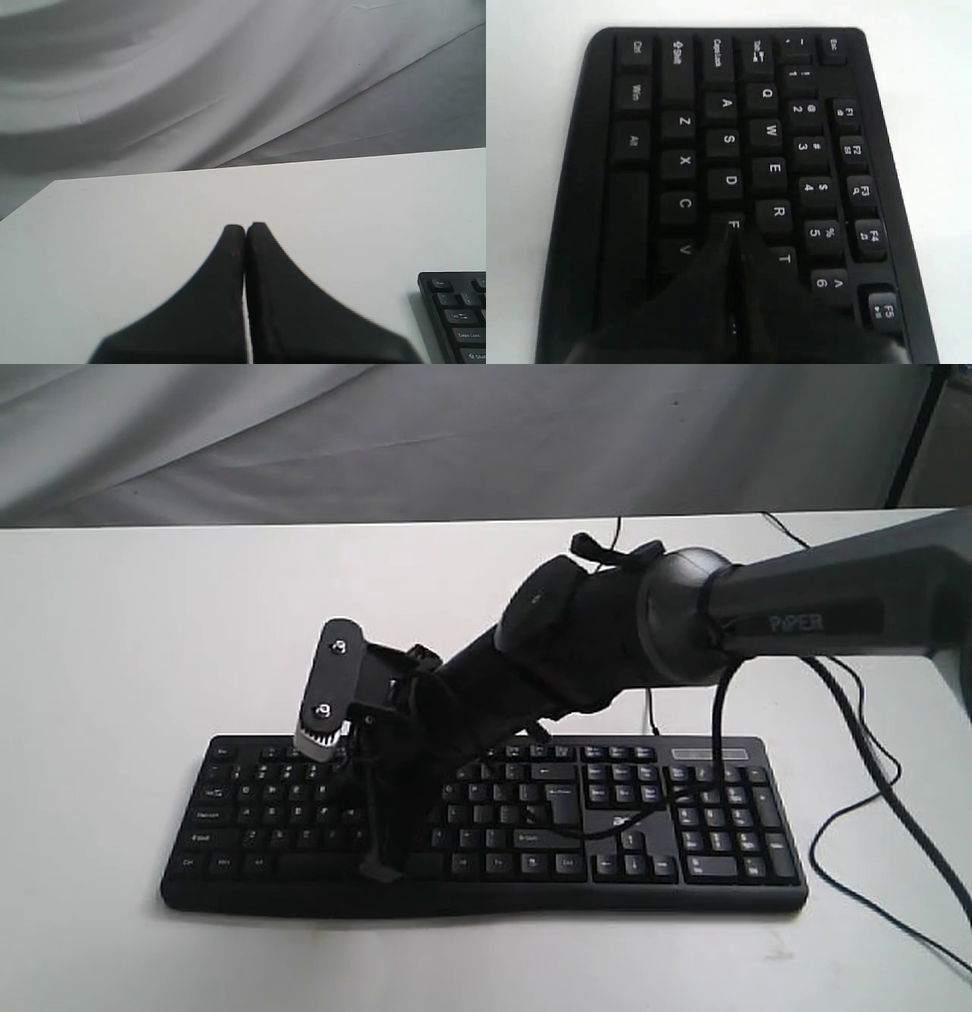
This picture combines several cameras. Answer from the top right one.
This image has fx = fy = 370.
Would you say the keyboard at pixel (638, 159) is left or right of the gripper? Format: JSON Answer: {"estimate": "left"}
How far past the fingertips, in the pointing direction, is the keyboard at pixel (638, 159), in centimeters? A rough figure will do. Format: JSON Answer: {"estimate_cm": 5}
